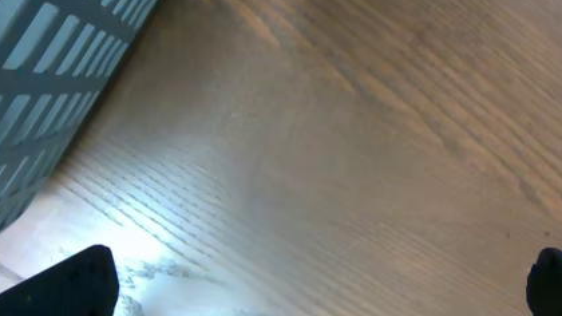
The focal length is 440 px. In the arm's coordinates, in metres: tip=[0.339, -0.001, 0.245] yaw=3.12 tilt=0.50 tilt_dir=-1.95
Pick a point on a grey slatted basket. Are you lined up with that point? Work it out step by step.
Grey slatted basket: pixel (10, 43)
Going straight down, the gripper lands at: (258, 163)
Gap right in the picture ≈ -0.092 m
Gap up in the picture ≈ 0.058 m
Picture right, in the arm's axes = (cos(yaw), sin(yaw)) = (cos(3.12), sin(3.12)) = (-1.000, 0.022)
Picture up, in the arm's axes = (-sin(yaw), cos(yaw)) = (-0.022, -1.000)
Move = gap right · picture right + gap up · picture up = -0.092 · (-1.000, 0.022) + 0.058 · (-0.022, -1.000) = (0.091, -0.060) m
Target = tip + move = (0.339, -0.001) + (0.091, -0.060) = (0.430, -0.061) m
Length of the move = √(0.091² + (-0.060)²) = 0.109 m
Lined up (within 0.02 m)? 0.109 ≥ 0.02, so no
